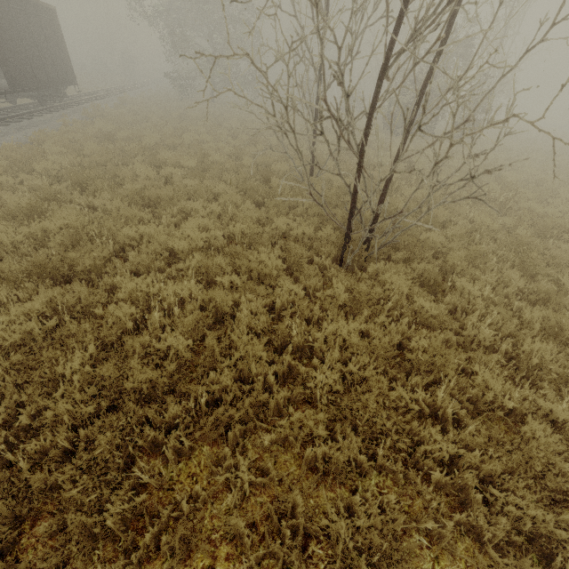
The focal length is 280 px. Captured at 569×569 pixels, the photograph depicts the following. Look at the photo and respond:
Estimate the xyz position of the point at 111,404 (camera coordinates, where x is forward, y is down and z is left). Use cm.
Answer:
(304, 128, 185)

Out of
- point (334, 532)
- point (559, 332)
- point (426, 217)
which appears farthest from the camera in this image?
point (426, 217)

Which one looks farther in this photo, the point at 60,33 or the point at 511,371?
the point at 60,33

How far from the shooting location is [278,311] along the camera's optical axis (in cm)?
462

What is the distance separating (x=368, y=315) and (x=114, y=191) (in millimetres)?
7354

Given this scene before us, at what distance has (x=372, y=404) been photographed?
2.87 meters

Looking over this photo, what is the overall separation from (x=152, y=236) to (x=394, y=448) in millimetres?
5345

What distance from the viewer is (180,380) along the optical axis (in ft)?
12.1

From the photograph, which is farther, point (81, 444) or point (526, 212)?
point (526, 212)

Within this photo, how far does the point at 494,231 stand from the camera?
7645 millimetres

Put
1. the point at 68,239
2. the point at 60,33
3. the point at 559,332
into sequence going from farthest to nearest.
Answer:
the point at 60,33 > the point at 68,239 > the point at 559,332

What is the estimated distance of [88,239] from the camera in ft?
18.9

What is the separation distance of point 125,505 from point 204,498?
66 cm

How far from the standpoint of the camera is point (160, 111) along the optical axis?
793 inches

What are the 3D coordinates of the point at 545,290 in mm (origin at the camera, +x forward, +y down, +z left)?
(5320, 108, -4880)

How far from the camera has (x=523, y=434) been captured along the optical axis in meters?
3.08

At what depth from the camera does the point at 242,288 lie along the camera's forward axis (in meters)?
4.90

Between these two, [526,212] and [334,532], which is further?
[526,212]

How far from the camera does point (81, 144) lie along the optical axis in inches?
477

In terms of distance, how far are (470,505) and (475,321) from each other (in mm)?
2752

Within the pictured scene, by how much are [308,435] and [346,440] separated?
0.49m

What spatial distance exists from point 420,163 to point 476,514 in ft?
41.4
